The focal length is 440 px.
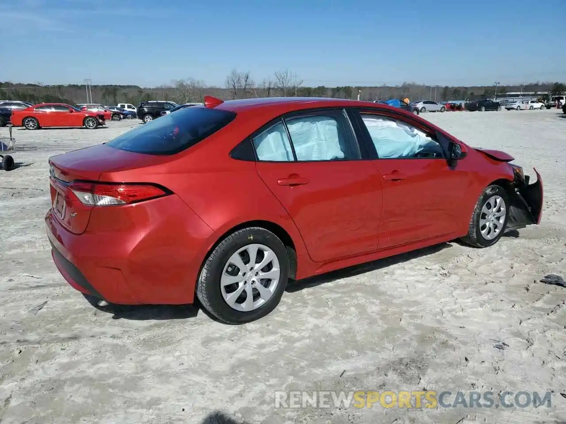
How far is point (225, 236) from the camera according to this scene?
10.1 feet

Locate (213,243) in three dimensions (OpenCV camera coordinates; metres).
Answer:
(-0.47, 0.21, 2.99)

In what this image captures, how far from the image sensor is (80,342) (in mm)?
3047

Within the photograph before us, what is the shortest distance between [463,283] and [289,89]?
62.6 meters

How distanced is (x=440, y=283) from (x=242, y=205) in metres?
2.11

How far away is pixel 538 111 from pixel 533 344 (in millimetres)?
47295

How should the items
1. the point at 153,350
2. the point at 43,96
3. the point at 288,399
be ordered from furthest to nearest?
the point at 43,96
the point at 153,350
the point at 288,399

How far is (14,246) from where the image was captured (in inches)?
194

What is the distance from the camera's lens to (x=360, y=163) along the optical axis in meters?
3.75

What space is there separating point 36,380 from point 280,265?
5.65 ft

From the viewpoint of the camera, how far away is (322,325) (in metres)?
3.33

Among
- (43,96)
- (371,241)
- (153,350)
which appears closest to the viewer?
(153,350)

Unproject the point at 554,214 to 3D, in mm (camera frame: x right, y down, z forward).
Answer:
(3868, 35, 6344)

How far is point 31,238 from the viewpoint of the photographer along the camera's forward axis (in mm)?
5180

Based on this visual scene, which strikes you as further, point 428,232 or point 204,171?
point 428,232

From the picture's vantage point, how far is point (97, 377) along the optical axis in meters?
2.69

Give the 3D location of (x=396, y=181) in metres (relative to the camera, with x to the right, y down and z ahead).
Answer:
(1.00, -0.27, 3.93)

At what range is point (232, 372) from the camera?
2.76 metres

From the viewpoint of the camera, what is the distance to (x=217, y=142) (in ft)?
10.3

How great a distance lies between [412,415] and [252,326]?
131 cm

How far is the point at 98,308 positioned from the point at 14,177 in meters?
6.93

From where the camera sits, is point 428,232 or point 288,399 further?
point 428,232

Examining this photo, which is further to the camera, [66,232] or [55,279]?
[55,279]
